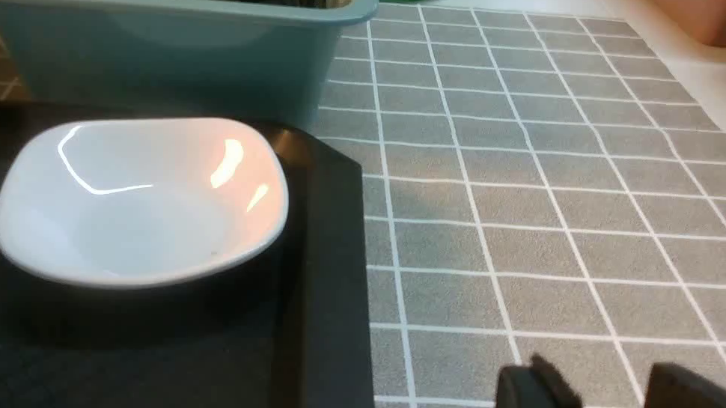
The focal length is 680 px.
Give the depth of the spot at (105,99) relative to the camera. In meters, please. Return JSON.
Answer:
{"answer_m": 0.404}
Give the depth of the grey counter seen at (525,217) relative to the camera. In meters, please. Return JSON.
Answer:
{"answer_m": 0.388}
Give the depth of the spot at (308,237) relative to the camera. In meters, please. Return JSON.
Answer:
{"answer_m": 0.304}
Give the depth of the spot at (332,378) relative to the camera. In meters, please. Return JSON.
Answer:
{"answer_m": 0.243}
